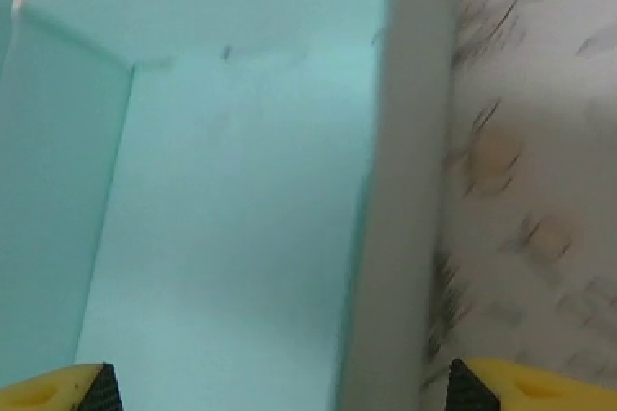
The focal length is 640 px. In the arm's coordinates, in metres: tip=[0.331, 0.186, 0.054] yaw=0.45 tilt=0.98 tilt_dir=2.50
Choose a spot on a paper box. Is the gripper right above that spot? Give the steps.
Paper box: pixel (165, 172)
Going straight down, the gripper lands at: (363, 392)
Offset right in the picture ~ -0.063 m
Offset up in the picture ~ 0.059 m
Picture right, in the arm's axes = (cos(yaw), sin(yaw)) = (cos(0.45), sin(0.45)) = (0.900, 0.435)
Picture up, in the arm's axes = (-sin(yaw), cos(yaw)) = (-0.435, 0.900)
Move = offset right * picture right + offset up * picture up = -0.063 * (0.900, 0.435) + 0.059 * (-0.435, 0.900) = (-0.082, 0.026) m
New position = tip + move = (0.331, 0.186) + (-0.082, 0.026) = (0.249, 0.212) m
Length of the move = sqrt((-0.082)**2 + 0.026**2) = 0.086 m
Lined up (within 0.02 m)? 0.086 >= 0.02, so no
